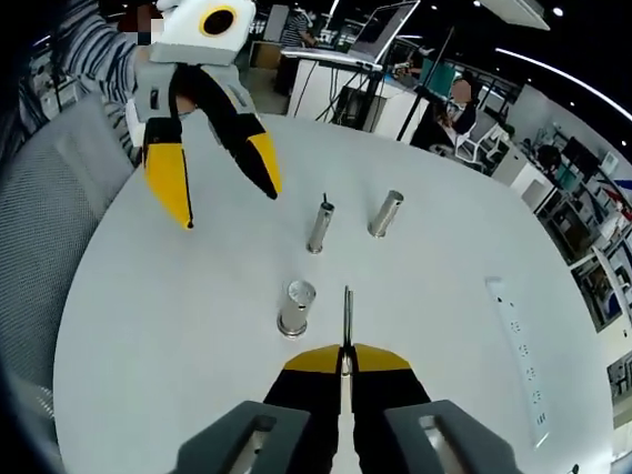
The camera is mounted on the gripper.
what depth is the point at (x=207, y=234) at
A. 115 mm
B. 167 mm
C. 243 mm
C
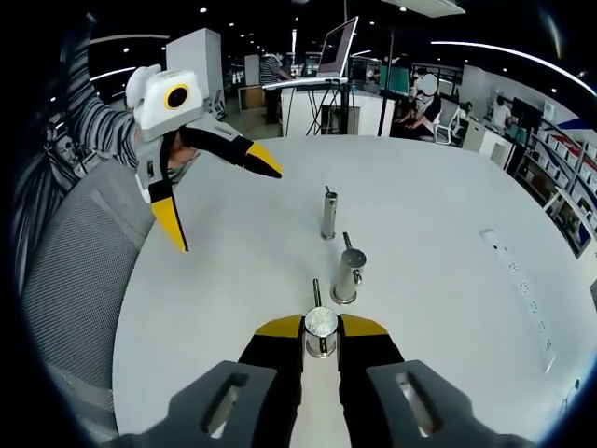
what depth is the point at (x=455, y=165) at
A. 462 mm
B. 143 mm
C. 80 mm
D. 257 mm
A
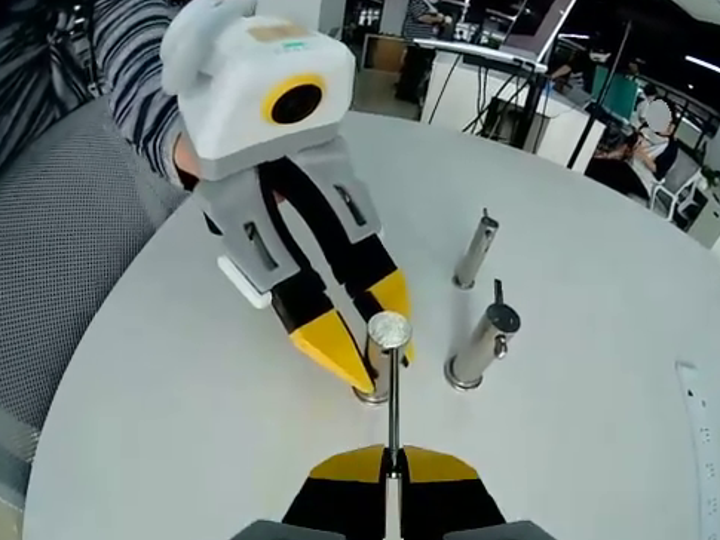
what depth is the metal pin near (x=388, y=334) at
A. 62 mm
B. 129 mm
B
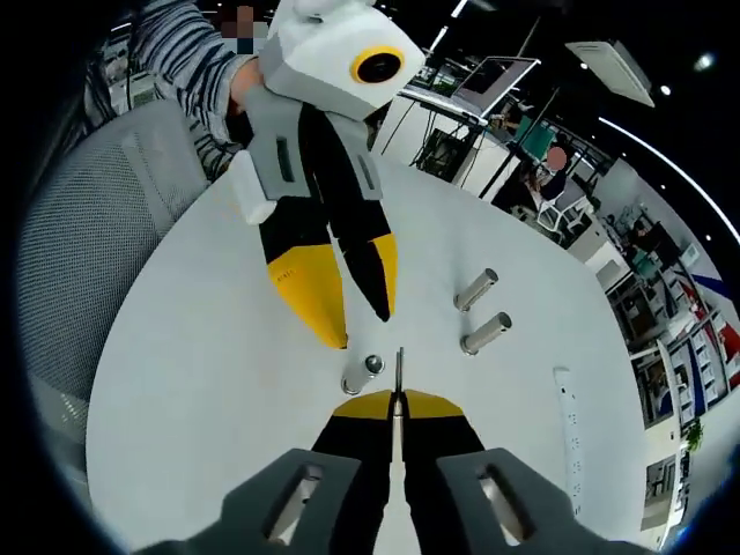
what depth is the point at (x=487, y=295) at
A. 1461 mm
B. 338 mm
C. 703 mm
B
